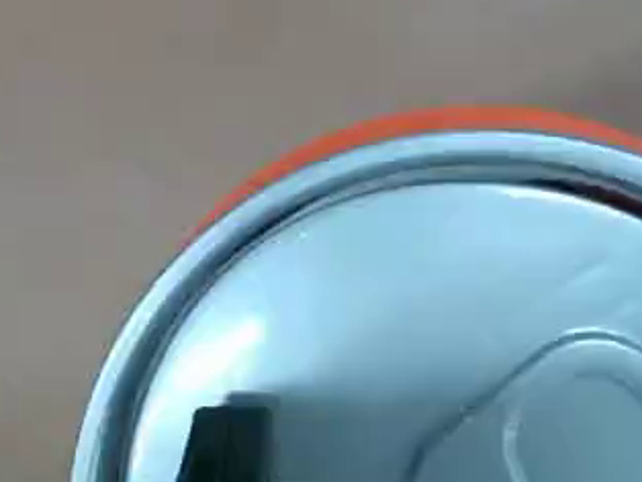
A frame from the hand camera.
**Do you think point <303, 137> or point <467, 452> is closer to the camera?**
point <467, 452>

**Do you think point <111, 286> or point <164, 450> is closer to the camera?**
point <164, 450>

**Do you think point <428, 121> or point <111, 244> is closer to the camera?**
point <428, 121>

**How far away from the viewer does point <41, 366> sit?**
~381 millimeters

